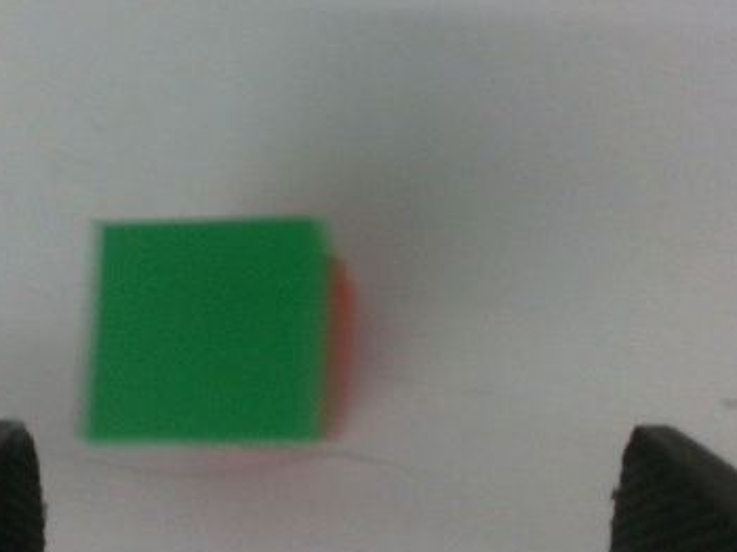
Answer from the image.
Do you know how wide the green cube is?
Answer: 0.050 metres.
